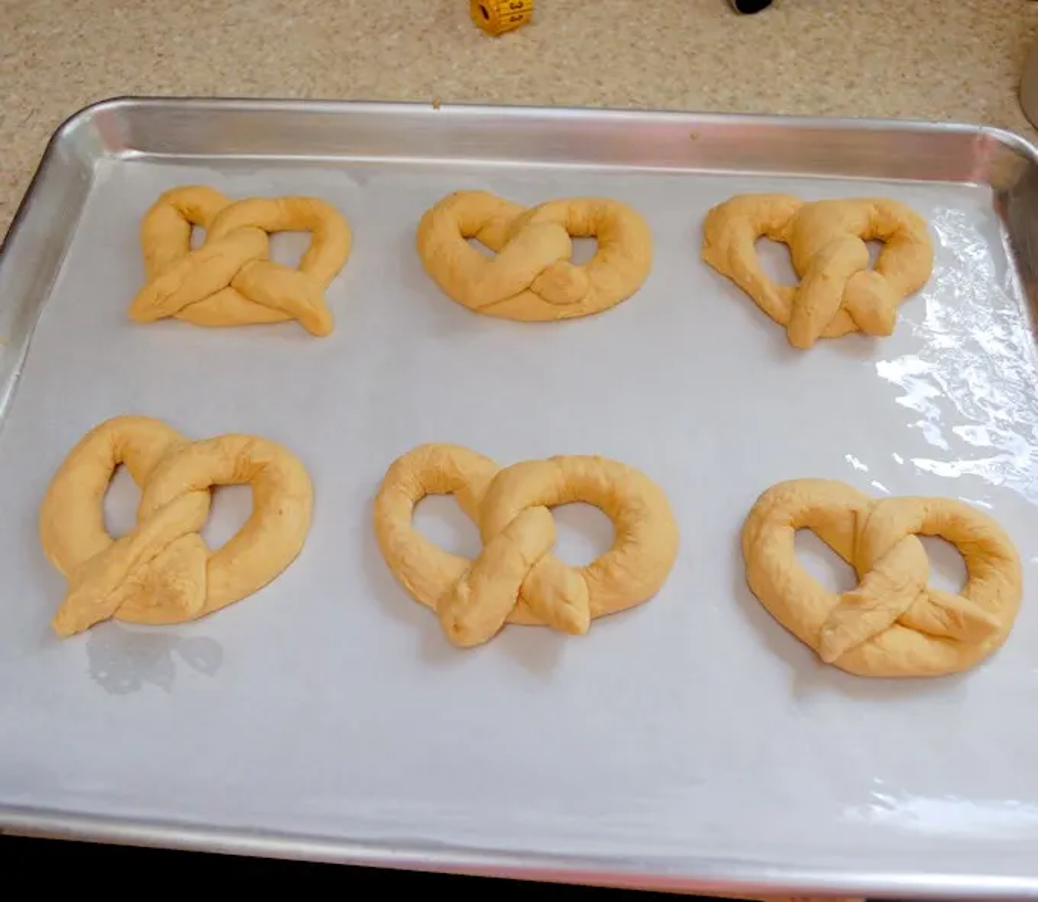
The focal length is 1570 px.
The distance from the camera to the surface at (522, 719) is 571 mm.
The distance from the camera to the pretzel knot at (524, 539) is 579 mm.
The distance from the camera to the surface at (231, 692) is 576 mm.
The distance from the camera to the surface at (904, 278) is 655 mm.
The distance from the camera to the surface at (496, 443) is 632 mm.
